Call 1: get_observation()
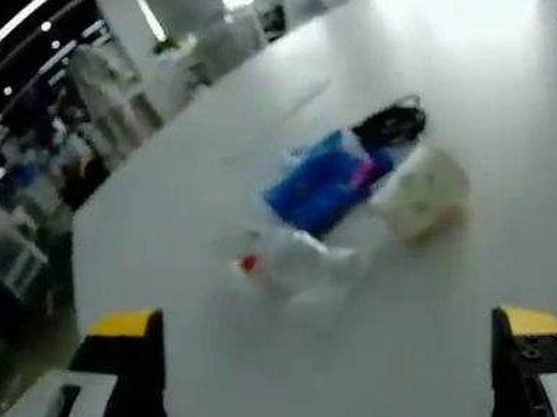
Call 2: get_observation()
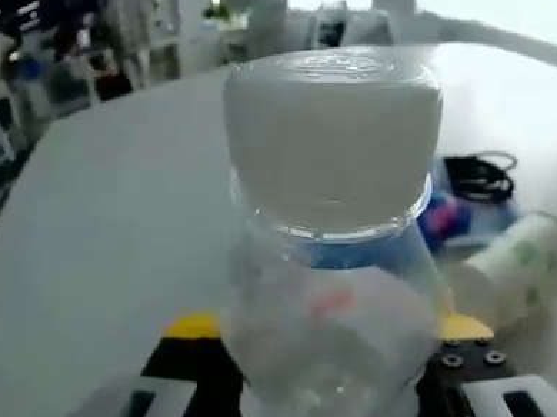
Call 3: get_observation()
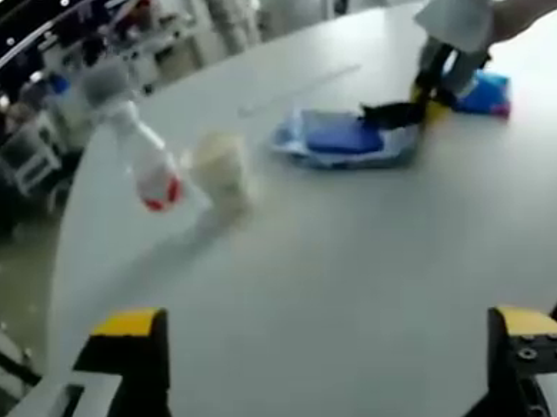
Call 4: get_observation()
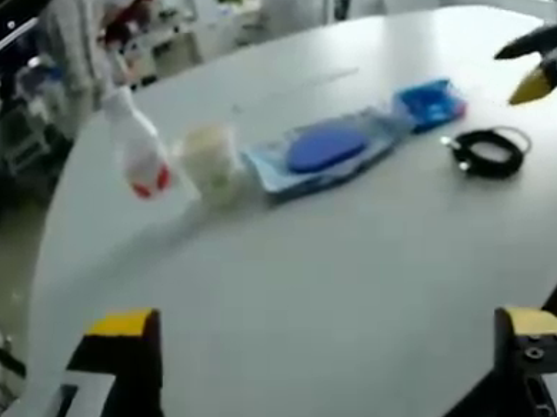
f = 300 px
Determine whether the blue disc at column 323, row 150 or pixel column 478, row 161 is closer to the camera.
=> pixel column 478, row 161
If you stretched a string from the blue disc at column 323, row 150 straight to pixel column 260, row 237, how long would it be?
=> about 0.148 m
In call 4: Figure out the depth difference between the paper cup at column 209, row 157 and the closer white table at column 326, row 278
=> about 0.060 m
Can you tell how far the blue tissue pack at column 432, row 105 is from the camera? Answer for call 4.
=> about 0.412 m
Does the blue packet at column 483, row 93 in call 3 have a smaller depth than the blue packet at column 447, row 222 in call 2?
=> no
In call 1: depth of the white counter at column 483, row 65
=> about 0.407 m
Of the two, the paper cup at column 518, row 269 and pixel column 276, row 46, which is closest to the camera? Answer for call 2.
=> the paper cup at column 518, row 269
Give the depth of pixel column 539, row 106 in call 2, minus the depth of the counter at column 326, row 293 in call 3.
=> 0.240 m
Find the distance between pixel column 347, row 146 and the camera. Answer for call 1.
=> about 0.355 m
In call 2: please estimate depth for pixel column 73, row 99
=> about 1.785 m
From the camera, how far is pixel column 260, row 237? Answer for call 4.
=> about 0.319 m
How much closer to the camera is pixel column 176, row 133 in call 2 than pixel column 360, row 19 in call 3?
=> 0.537 m
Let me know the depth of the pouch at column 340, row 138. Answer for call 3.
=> about 0.399 m
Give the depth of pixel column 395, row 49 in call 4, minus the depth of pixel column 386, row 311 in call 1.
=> 0.480 m
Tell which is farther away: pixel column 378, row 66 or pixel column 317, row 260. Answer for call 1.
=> pixel column 378, row 66
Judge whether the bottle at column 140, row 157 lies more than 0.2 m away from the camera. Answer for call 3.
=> yes
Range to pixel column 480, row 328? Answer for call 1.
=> about 0.190 m
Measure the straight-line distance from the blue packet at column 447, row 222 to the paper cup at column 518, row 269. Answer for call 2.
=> about 0.093 m
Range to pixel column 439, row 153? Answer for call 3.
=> about 0.340 m
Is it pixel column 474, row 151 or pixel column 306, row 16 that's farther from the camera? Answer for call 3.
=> pixel column 306, row 16
